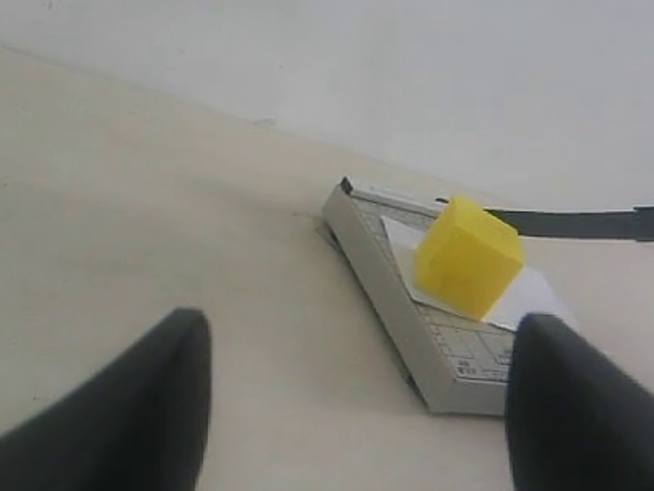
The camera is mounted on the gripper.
### How far is pixel [215, 456] from where the picture was taken?
~413 millimeters

### pixel [346, 42] further than 1500 millimeters from cam
(yes/no)
no

### In the actual world, the cube near [470, 258] is how far from pixel [215, 456]?
~242 millimeters

### Estimate the distance between the camera and the cube near [470, 258].
~566 millimeters

### Depth reading at pixel [110, 185]?
~590 millimeters

